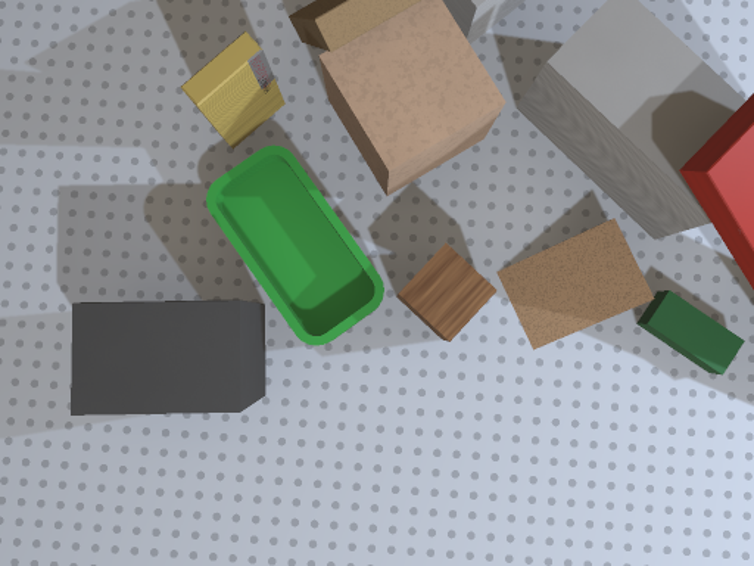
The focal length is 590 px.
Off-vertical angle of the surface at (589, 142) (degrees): 0
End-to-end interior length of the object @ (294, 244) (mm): 91
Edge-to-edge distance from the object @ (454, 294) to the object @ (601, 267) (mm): 11
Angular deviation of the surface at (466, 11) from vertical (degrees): 0
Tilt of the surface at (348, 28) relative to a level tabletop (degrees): 33
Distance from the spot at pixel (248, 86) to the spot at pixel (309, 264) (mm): 92
